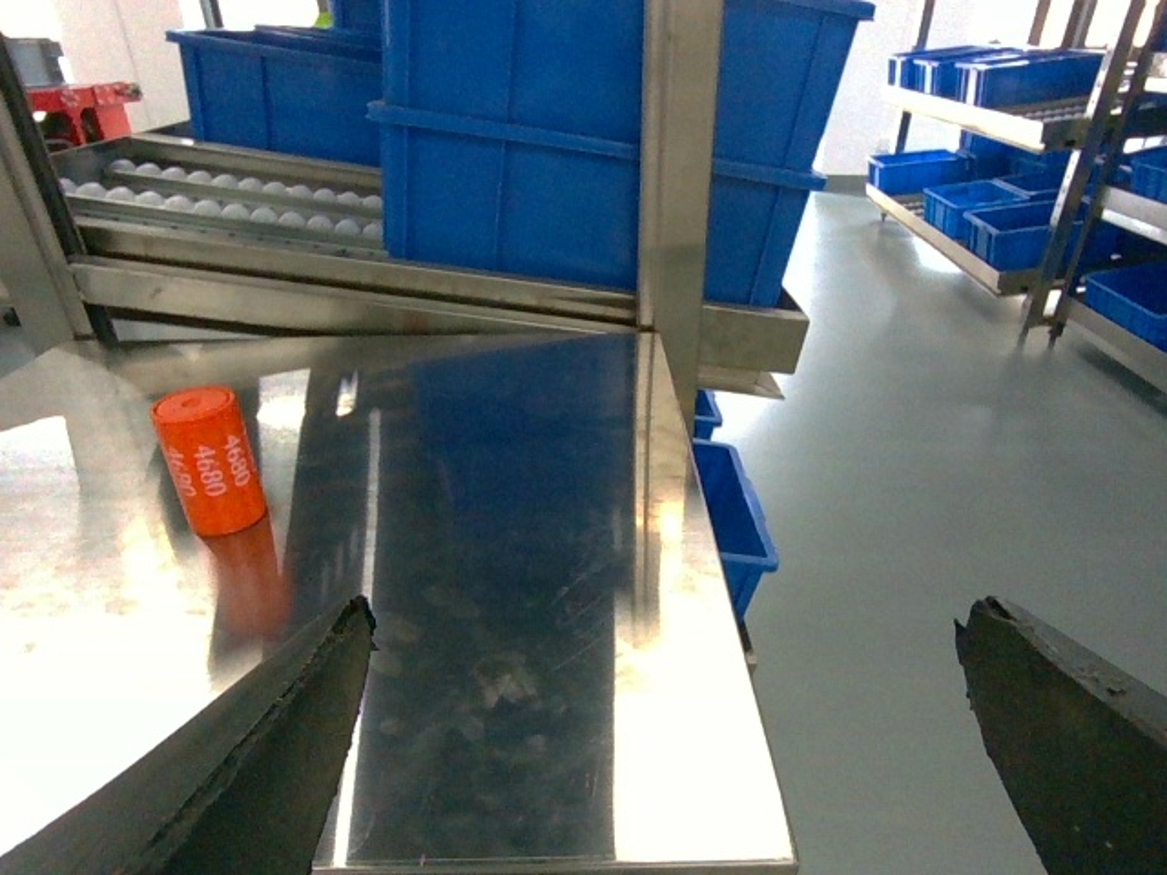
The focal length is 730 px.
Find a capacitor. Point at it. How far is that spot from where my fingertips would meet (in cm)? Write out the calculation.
Where the fingertips would meet: pixel (661, 615), depth ≈ 10.1 cm
Capacitor: pixel (212, 460), depth ≈ 43.6 cm
Ahead = object depth - fingertip depth = 43.6 - 10.1 = 33.5 cm
Right of the fingertips ≈ -24.1 cm
Down from the fingertips ≈ -1.7 cm
Distance = √(ahead² + right² + down²) = √(33.5² + (-24.1)² + (-1.7)²) = 41.3 cm
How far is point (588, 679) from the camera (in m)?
0.36
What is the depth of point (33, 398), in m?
0.65
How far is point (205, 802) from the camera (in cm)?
6.4
